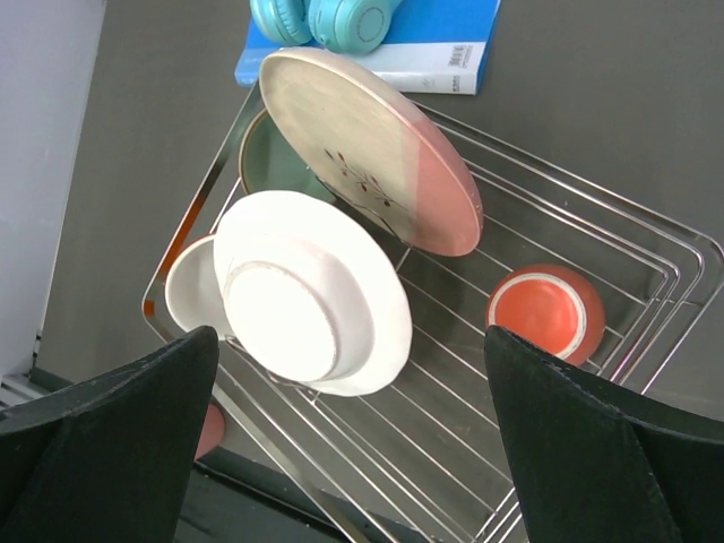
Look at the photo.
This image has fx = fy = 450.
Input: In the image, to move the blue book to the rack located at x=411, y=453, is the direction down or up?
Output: down
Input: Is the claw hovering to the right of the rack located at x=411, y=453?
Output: no
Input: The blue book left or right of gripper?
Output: right
